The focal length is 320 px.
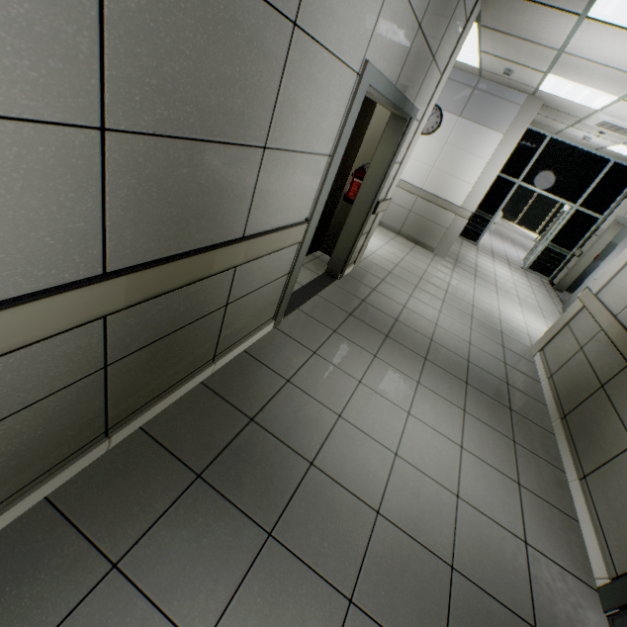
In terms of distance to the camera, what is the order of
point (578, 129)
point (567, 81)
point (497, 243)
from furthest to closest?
point (497, 243)
point (578, 129)
point (567, 81)

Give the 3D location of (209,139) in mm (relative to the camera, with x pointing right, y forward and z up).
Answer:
(-411, 1244, 683)

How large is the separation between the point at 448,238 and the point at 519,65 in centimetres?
326

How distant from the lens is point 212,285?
71.3 inches

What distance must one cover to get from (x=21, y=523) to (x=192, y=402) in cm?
95

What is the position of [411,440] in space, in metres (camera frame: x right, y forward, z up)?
(0.80, 2.57, -1.03)

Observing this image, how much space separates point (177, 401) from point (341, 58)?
2289 millimetres

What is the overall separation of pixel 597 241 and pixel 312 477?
9772 mm

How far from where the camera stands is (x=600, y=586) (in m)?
2.07

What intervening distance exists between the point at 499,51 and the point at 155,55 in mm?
5480

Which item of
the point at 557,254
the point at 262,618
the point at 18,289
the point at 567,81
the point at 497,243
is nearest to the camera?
the point at 18,289

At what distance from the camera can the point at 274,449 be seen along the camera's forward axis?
2089 mm

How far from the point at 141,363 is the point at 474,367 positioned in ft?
11.9

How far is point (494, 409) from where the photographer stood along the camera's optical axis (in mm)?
3300

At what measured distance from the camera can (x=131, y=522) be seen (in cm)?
153

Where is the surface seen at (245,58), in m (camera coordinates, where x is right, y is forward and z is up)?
(-0.26, 1.19, 0.96)

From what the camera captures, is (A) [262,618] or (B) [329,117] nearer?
(A) [262,618]

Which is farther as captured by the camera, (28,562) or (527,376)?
(527,376)

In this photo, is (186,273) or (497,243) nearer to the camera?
(186,273)

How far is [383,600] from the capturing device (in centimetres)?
163

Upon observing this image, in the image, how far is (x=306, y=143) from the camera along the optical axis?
1.88 m

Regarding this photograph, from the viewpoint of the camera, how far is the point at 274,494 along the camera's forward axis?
186 centimetres

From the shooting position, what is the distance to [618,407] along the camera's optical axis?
278 centimetres
